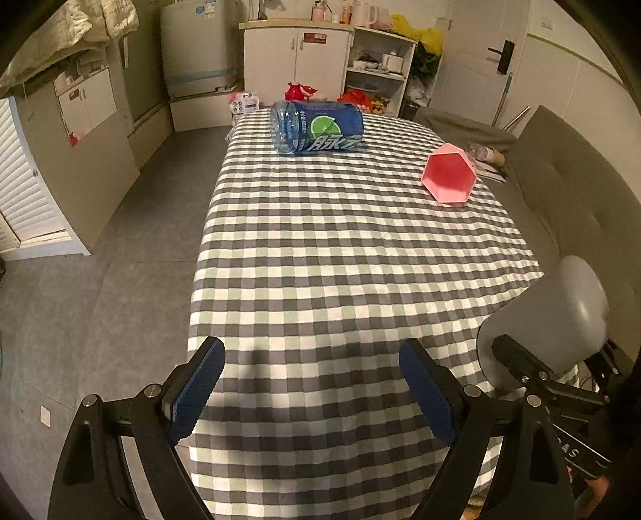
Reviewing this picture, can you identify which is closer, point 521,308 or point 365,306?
point 521,308

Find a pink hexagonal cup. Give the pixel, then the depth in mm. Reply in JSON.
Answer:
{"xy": [451, 178], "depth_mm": 242}

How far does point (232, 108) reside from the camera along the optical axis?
133.8cm

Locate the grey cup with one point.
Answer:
(553,320)

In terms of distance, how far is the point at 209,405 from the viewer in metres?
0.128

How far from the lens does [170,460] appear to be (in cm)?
4.1

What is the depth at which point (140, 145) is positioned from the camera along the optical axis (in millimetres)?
1074

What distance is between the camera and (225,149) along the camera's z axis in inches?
49.21

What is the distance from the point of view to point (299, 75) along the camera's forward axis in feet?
4.257

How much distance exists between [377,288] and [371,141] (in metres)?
0.271

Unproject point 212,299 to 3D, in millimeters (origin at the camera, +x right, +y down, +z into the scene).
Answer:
(-72, 19, 169)

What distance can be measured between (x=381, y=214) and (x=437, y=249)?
6.6 cm

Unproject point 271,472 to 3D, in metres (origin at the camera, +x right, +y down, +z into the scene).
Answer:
(-0.024, 0.116, 0.108)

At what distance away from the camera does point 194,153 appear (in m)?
1.222

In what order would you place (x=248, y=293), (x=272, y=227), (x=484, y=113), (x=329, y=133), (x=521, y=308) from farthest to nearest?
(x=484, y=113) → (x=329, y=133) → (x=272, y=227) → (x=248, y=293) → (x=521, y=308)

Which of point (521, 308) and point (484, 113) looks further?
point (484, 113)

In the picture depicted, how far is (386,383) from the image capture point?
14.5 centimetres

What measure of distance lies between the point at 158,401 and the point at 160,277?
2.714 feet

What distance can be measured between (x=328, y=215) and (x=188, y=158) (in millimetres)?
1361

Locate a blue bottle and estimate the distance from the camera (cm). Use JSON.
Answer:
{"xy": [317, 126], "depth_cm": 25.4}
